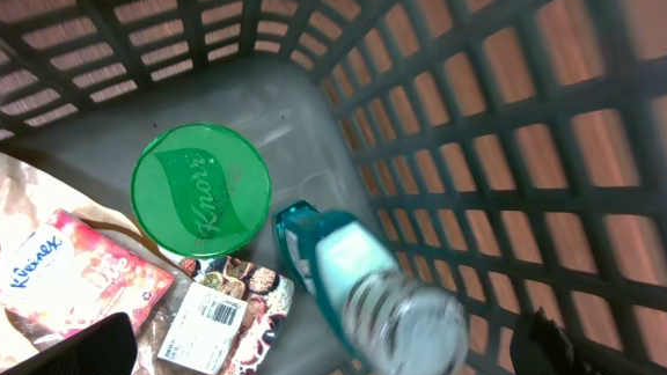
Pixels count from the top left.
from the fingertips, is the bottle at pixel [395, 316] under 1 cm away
No.
